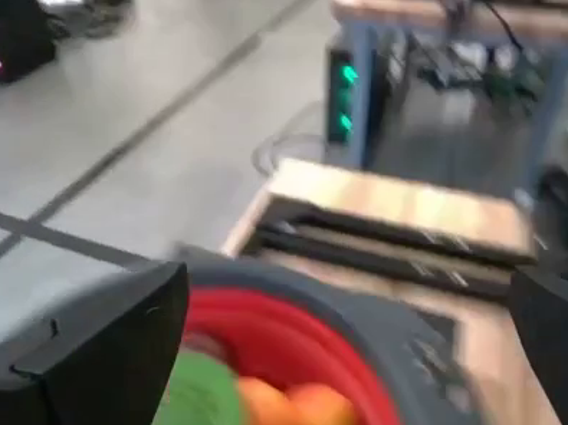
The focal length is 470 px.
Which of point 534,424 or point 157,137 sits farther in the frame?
point 157,137

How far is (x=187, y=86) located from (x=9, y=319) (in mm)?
1720

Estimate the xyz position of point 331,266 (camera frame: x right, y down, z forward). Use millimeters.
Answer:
(55, 61, 528)

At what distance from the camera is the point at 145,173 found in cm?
214.8

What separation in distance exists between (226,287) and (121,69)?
3.108 meters

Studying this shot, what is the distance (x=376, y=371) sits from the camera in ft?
0.648

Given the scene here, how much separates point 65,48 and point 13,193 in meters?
1.685

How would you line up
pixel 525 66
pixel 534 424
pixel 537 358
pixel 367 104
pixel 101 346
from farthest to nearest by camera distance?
pixel 525 66 > pixel 367 104 > pixel 534 424 > pixel 537 358 > pixel 101 346

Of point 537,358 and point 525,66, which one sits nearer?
point 537,358

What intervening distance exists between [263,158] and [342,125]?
1.307 feet

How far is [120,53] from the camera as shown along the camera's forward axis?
3.235 m

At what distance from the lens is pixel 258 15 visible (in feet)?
12.436

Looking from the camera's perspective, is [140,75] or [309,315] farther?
[140,75]

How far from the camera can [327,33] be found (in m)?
3.414

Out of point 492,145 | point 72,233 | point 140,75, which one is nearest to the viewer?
point 72,233

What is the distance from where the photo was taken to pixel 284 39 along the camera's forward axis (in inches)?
132.35

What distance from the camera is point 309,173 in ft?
2.201

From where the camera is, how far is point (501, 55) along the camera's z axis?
2346 mm

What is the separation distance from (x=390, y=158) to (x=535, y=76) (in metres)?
1.062

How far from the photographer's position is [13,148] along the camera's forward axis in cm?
234.1

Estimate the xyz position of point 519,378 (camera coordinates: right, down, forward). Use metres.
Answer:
(0.217, 0.153, 0.413)

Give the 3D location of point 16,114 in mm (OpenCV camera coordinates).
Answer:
(-1455, -538, 2613)

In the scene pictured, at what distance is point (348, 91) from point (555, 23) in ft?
3.084
